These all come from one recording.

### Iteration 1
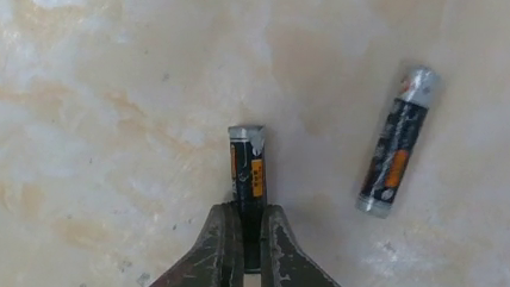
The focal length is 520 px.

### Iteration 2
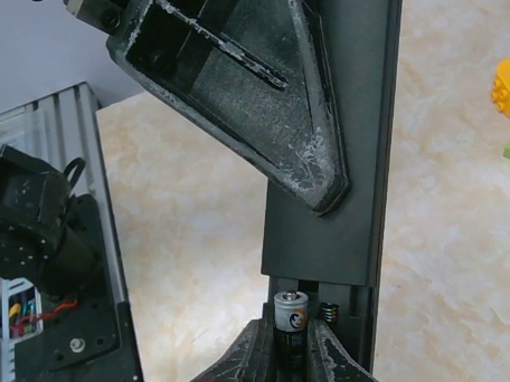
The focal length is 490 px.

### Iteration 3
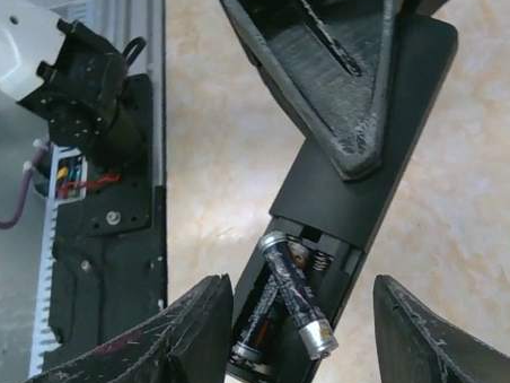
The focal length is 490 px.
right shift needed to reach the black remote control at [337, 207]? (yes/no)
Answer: yes
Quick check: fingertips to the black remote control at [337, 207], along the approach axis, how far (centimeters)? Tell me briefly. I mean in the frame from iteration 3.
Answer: 3.0 cm more.
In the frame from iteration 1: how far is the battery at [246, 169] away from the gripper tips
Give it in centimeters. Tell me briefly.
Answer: 1.4 cm away.
